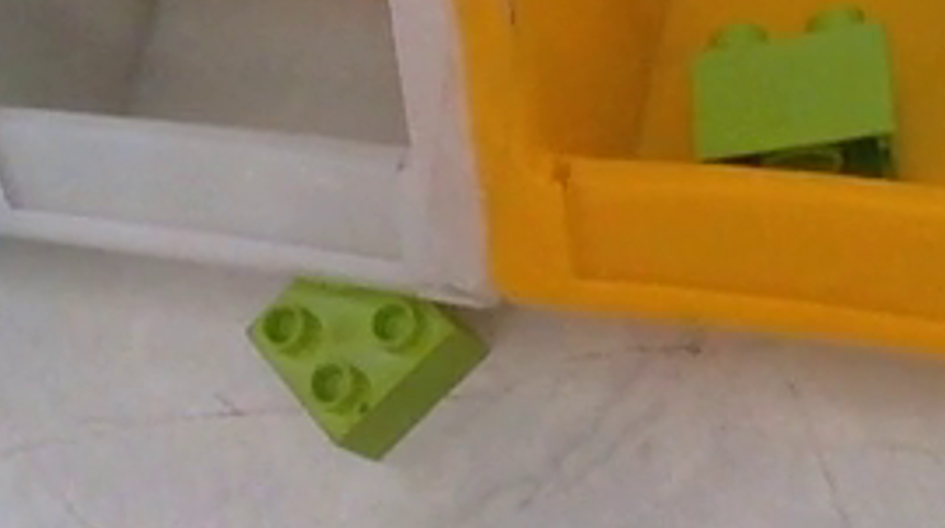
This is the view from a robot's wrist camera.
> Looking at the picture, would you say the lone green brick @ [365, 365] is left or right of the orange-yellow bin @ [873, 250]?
left
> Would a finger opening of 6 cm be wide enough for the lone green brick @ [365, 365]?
yep
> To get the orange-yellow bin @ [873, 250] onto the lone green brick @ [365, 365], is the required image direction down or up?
down
